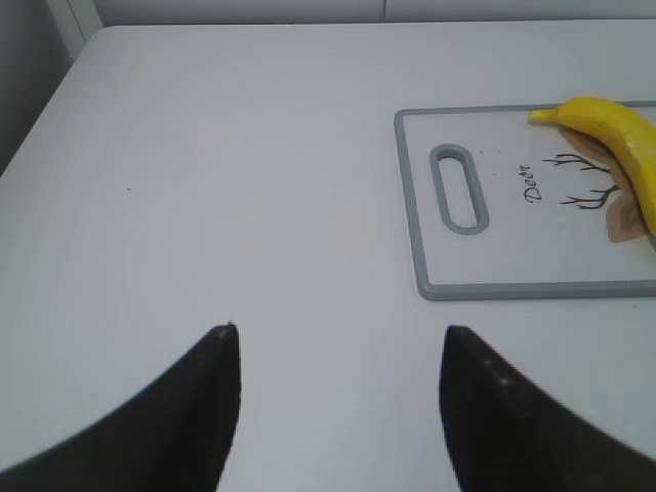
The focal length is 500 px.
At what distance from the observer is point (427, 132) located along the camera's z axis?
1.672 ft

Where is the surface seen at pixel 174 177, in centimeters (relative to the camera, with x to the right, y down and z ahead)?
(-14.9, -5.1, 48.2)

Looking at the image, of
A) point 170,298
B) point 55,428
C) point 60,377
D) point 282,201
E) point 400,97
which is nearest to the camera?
point 55,428

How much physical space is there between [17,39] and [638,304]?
2.290ft

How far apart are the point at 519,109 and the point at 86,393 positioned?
47.1cm

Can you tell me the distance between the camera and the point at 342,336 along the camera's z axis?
1.209ft

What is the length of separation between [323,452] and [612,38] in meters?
0.597

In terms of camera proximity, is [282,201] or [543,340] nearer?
[543,340]

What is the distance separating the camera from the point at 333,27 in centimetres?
66.5

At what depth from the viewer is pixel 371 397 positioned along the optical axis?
0.338m

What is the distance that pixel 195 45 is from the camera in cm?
64.3

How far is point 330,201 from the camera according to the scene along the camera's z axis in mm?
457

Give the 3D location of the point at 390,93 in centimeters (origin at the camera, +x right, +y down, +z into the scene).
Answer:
(6.6, -15.4, 56.2)

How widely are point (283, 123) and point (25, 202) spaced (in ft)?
0.837

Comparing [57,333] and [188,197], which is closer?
[57,333]

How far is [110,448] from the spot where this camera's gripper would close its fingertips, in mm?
59

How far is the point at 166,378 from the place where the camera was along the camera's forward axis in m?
0.092

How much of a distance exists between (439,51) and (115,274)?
0.449m

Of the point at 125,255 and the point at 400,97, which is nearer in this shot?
the point at 125,255

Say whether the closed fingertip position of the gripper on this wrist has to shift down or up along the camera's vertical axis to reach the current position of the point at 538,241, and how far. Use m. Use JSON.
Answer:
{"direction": "up", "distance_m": 0.024}

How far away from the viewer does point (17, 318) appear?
0.383 m

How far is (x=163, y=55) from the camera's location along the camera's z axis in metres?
0.628

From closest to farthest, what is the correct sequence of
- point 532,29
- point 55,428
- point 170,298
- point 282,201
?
point 55,428 < point 170,298 < point 282,201 < point 532,29

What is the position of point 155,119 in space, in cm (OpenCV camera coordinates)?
(-18.9, -12.1, 54.3)

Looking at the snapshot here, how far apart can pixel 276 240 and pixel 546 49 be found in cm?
42.2

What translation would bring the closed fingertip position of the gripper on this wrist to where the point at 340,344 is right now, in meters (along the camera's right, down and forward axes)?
(0.005, 0.050, 0.244)

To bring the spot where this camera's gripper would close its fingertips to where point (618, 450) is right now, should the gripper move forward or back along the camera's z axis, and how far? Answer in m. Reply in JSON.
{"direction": "back", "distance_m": 0.048}
